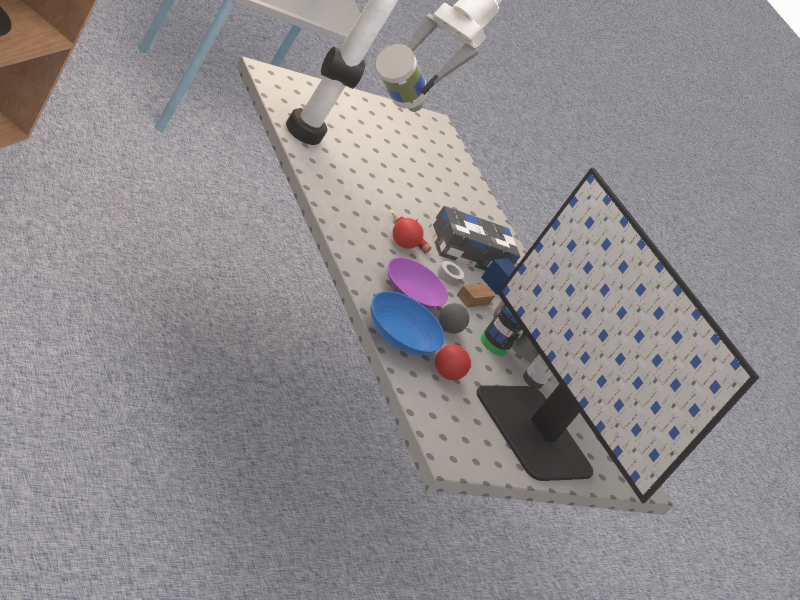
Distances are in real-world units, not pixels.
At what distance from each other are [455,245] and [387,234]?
14.2 centimetres

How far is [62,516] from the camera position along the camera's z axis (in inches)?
112.23

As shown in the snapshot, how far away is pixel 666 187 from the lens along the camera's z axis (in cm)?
564.2

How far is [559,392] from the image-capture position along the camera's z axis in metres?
2.708

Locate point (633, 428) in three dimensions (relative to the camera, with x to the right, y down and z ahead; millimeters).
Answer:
(394, 217, 2568)

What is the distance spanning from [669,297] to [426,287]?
553mm

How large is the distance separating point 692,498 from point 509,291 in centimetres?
152.6

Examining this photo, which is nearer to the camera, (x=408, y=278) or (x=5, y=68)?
(x=408, y=278)

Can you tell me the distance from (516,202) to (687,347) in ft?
7.929

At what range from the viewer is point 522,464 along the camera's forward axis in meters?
2.643

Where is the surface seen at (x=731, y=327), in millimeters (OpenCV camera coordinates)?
(1096, 91, 5032)

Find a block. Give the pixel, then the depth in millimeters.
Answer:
(475, 295), 2948 millimeters

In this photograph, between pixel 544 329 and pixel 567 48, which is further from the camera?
pixel 567 48

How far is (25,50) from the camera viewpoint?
3418 millimetres

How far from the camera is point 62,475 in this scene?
292.9 cm

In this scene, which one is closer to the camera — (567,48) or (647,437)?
(647,437)

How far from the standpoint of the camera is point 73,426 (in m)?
3.045

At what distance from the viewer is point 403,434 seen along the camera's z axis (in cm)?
257.3
